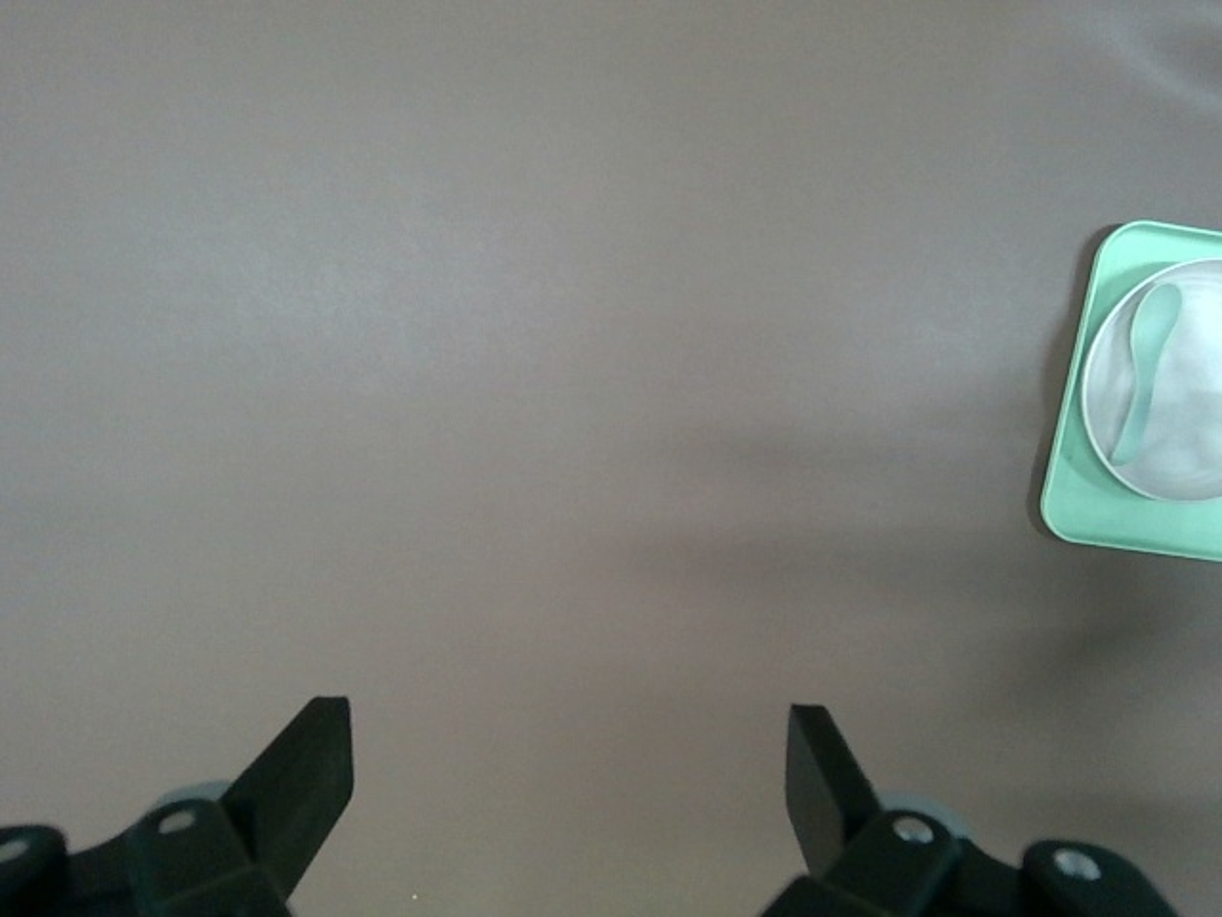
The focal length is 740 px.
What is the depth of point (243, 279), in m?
0.57
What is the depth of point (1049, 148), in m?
0.59
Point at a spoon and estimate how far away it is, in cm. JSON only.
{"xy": [1156, 316], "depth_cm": 60.8}
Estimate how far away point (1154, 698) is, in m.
0.66
